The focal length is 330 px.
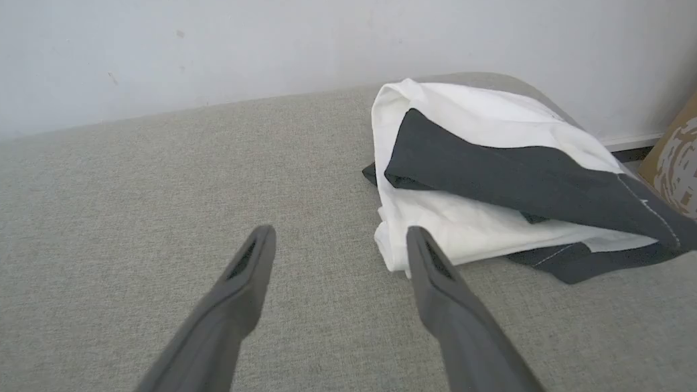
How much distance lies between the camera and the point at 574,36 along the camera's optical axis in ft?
1.79

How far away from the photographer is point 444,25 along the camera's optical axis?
0.50 meters

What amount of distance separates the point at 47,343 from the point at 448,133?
11.48 inches

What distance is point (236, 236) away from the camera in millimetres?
239

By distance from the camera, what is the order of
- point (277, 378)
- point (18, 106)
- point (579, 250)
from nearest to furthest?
point (277, 378), point (579, 250), point (18, 106)

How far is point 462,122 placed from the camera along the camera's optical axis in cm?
25.3

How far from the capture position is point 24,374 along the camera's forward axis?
178mm

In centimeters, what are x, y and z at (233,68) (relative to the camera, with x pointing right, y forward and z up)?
(-17.7, 50.1, 19.6)

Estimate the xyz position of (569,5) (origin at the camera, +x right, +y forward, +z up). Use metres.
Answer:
(0.343, 0.504, 0.296)

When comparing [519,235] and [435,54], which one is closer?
[519,235]

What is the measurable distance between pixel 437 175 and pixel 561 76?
0.54 meters

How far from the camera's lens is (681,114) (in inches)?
24.01

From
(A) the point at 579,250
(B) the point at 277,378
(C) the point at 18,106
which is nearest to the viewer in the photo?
(B) the point at 277,378

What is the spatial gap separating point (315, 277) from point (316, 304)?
0.02m

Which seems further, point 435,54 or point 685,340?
point 435,54

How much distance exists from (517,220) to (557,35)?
1.622ft

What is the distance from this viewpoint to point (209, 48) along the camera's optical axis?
472mm

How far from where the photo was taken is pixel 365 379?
178 millimetres

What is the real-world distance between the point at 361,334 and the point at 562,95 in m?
0.66

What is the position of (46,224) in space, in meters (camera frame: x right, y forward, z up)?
(-0.242, 0.254, -0.023)

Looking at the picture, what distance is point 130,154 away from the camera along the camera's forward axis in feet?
1.04

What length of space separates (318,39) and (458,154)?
354mm
